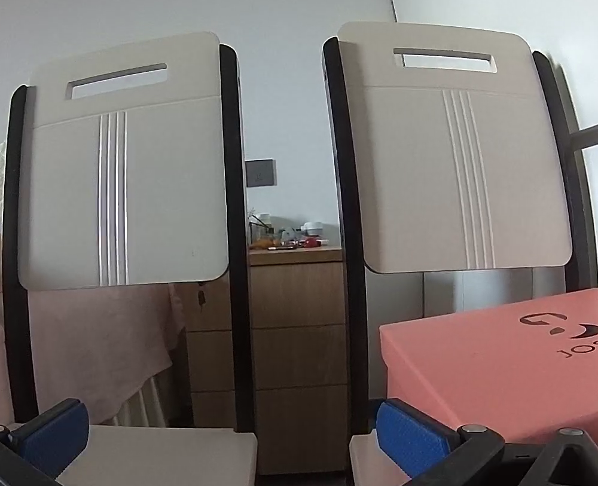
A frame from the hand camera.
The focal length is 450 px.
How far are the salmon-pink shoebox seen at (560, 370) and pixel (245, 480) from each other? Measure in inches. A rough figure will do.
~12 inches
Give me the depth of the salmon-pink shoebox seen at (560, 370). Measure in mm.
~248 millimeters
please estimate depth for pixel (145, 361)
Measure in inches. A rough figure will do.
~38 inches
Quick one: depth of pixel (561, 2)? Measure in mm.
~514 millimeters
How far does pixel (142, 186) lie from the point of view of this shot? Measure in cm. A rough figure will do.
~54 centimeters
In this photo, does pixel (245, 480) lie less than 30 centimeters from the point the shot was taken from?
No
